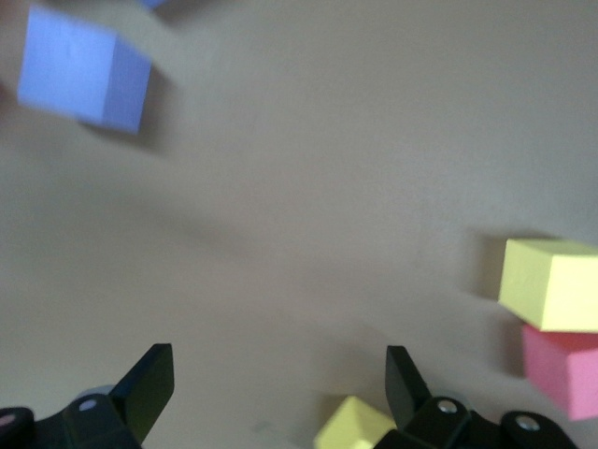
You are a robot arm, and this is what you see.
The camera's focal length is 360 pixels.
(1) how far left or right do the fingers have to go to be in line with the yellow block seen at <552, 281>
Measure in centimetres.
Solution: 19.9 cm to the right
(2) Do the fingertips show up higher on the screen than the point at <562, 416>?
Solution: yes
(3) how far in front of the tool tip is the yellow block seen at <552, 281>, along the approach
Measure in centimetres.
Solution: 10.9 cm
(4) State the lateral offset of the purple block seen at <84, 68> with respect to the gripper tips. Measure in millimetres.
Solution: 140 mm to the left
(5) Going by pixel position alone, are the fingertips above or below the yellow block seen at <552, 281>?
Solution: below
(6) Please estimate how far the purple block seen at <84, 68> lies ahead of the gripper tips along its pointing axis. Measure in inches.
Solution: 3.8 in
